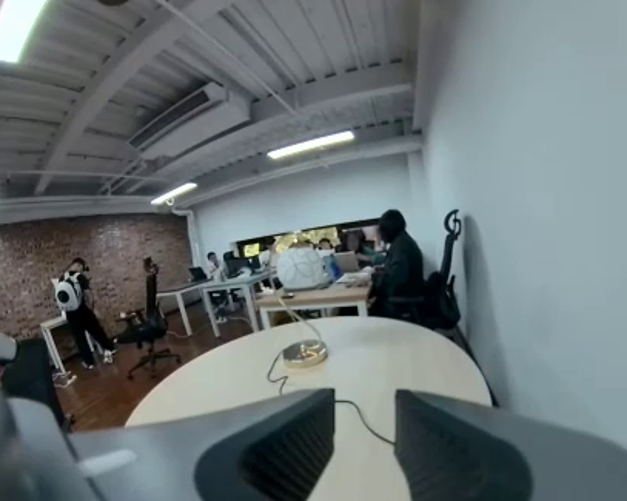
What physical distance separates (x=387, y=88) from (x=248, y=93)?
5.243 feet

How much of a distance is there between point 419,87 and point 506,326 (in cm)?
235.5

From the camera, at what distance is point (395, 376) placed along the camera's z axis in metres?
0.50

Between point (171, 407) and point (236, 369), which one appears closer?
point (171, 407)

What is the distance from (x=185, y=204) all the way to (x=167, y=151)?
7.925 feet

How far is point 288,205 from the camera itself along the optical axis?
15.473 feet

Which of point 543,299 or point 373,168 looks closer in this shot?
point 543,299

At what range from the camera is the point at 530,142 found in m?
0.54

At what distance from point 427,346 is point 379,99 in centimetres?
339.1

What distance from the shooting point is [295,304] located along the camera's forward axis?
1472 mm

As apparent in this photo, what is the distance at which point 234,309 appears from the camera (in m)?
4.37

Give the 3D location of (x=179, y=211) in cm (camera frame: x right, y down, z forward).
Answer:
(-324.8, -97.2, 551.8)

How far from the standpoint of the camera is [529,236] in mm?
614

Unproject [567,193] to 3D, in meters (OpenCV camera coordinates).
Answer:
(0.651, -0.183, 0.393)

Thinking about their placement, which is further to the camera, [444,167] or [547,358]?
[444,167]

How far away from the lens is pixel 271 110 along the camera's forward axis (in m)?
2.71

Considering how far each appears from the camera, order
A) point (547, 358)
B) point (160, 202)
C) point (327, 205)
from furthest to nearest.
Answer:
point (160, 202) > point (327, 205) > point (547, 358)

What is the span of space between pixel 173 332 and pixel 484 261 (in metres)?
4.53

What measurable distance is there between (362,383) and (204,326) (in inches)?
155.57

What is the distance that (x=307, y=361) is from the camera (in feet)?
2.14

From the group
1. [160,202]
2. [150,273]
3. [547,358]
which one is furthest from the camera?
[160,202]

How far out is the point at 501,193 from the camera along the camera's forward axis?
820mm

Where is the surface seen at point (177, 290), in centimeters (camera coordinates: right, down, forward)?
(-213.1, 56.8, 348.7)
